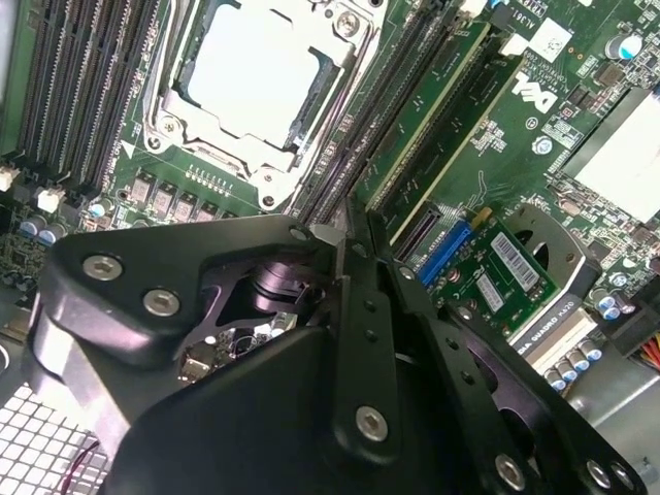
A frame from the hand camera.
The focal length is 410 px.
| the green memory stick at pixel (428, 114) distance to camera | 0.150 m. |
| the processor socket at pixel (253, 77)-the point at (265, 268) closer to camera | The point at (265, 268). |
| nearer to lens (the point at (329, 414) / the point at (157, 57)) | The point at (329, 414). |
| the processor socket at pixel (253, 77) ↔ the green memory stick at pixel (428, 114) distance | 0.069 m. |
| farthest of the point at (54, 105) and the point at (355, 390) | The point at (54, 105). |
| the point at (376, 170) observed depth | 0.172 m. |
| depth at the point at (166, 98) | 0.165 m. |
